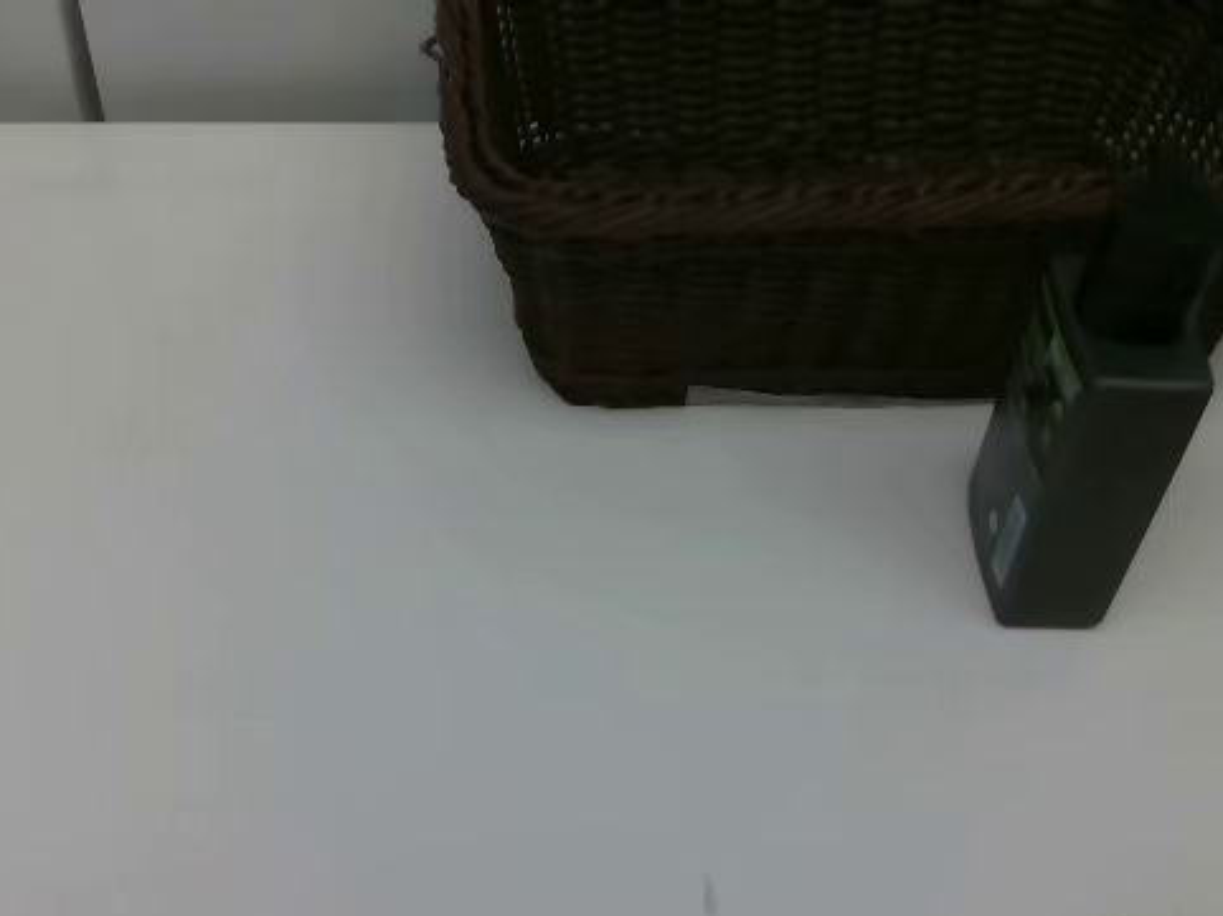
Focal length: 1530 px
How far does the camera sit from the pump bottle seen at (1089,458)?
~42.0 cm.
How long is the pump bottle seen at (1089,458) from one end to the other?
~14.2 cm.
